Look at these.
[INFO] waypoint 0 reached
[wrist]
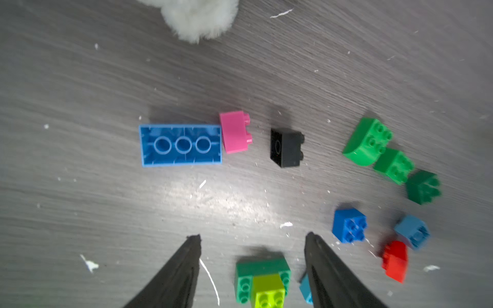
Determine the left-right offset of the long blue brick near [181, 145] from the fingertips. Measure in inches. 2.3 inches to the left
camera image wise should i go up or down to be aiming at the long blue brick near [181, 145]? up
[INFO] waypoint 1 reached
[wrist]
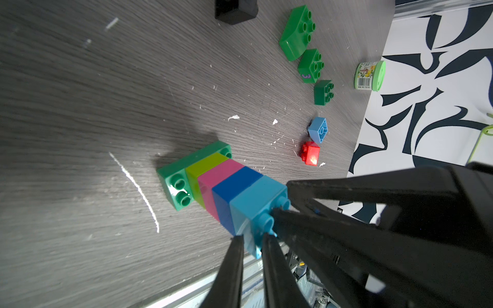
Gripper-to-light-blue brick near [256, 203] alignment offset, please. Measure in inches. 0.1 inches to the right and 0.7 inches up
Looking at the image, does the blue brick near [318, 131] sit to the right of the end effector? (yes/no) yes
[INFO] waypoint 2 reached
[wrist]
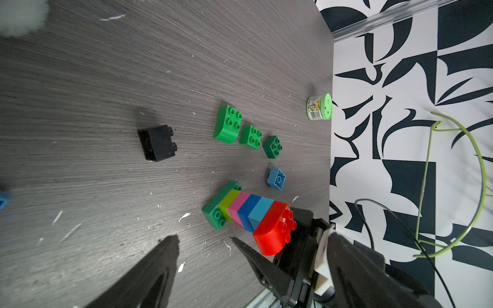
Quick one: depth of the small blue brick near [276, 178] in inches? 13.7 inches
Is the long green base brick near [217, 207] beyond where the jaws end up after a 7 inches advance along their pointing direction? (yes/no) no
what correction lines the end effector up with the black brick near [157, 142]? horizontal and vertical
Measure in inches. 3.6 inches to the left and 0.7 inches up
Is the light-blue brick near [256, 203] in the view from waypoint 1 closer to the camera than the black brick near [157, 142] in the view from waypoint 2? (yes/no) yes
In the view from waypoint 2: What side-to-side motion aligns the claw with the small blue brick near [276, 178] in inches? 2.1 inches to the right
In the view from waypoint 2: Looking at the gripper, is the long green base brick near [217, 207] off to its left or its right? left
